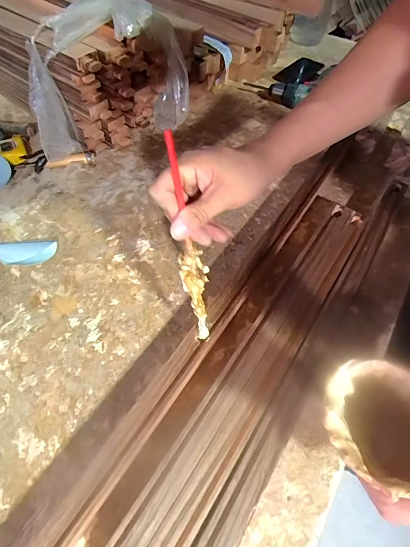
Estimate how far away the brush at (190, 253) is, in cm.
35.3
